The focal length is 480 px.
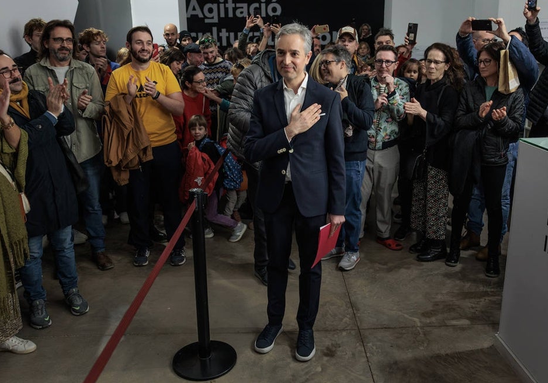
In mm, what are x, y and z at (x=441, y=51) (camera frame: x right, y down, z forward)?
(1290, -1080, 3681)

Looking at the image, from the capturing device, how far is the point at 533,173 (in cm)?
244

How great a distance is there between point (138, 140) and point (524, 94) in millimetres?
2829

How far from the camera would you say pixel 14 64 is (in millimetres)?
2770

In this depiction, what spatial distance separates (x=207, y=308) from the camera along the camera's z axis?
2.63 metres

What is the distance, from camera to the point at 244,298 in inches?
136

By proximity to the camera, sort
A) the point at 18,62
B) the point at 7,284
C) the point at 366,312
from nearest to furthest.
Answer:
the point at 7,284, the point at 366,312, the point at 18,62

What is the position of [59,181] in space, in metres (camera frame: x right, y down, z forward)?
(-1.34, -0.06, 3.02)

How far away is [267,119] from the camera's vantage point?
251cm

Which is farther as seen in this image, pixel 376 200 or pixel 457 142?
pixel 376 200

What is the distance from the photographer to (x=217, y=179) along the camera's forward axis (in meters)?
4.32

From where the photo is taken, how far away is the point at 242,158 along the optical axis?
3.68 meters

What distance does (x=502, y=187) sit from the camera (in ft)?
11.7

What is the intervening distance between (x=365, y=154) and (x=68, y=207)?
2130mm

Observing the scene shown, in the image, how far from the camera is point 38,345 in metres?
2.94

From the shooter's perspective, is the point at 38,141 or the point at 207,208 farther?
the point at 207,208

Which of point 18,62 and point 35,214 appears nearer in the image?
point 35,214

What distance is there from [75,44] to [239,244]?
2.13 m

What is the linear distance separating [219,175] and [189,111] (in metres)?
0.63

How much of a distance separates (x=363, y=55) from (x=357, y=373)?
586 cm

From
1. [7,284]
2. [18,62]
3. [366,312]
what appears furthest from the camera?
[18,62]

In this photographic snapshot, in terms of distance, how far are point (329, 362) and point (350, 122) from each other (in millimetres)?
1637

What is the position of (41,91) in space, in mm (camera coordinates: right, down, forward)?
(-1608, -690, 3317)
